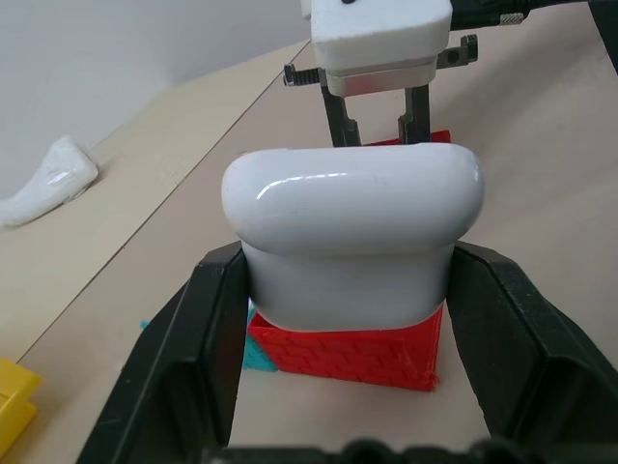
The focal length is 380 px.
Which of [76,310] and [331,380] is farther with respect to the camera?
[76,310]

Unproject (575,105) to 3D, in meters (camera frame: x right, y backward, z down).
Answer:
(0.173, -0.243, -0.083)

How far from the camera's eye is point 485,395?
74 millimetres

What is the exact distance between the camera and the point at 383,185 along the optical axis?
0.231 ft

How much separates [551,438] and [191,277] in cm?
7.1

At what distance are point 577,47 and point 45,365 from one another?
46.2cm

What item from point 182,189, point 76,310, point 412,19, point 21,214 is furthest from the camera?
point 21,214

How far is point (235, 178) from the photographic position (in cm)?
7.5

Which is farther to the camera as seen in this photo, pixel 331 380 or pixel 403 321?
pixel 331 380

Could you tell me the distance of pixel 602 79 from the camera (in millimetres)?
254

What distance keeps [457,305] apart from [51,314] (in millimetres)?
330

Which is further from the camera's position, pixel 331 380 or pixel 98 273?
pixel 98 273

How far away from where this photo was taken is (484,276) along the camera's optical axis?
76 millimetres

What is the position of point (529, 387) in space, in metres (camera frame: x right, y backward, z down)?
(0.037, -0.062, 0.025)

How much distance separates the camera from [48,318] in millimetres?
302

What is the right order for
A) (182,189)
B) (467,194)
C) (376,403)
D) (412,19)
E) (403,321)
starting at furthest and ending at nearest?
(182,189), (376,403), (412,19), (403,321), (467,194)

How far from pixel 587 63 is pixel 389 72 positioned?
239mm

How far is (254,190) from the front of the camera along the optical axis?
0.238ft

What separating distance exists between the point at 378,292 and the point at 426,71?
0.088 meters

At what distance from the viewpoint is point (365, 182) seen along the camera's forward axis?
71 mm

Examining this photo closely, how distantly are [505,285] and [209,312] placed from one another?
0.055 metres

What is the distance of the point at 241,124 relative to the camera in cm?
47.1

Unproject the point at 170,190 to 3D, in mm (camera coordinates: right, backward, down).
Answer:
(-148, -404, -46)
